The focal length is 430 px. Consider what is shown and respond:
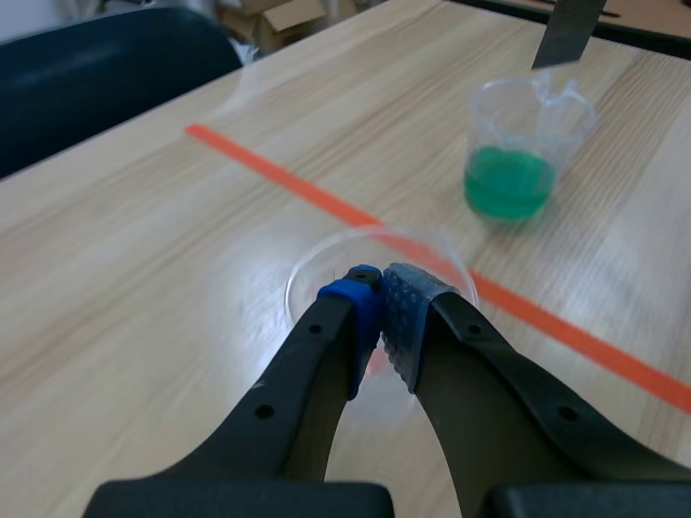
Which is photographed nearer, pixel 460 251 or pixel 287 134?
pixel 460 251

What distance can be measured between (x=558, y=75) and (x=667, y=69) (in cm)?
15.2

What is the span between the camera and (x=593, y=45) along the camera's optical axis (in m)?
0.61

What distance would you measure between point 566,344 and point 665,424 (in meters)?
0.07

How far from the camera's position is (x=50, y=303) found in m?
0.31

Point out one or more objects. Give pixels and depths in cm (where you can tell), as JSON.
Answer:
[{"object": "desk", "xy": [163, 247], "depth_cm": 34.9}, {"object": "metal strip", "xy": [567, 27], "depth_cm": 30.3}, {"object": "clear beaker", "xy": [325, 256]}]

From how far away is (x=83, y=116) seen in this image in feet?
1.57

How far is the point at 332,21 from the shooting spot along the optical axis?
228.4 centimetres

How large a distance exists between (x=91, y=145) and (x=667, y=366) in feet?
1.80

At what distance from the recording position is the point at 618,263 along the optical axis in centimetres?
33.6

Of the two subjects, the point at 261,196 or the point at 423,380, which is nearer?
the point at 423,380

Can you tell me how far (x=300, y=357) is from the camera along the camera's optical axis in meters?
0.08

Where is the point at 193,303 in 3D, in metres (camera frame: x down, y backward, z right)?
(0.027, -0.313, -0.114)

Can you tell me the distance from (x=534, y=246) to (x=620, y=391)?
0.13 m

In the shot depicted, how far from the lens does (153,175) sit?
0.41 m

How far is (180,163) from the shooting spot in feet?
1.40

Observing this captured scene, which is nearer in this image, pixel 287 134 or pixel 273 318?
pixel 273 318

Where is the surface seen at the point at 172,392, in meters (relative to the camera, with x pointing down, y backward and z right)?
(0.079, -0.267, -0.112)
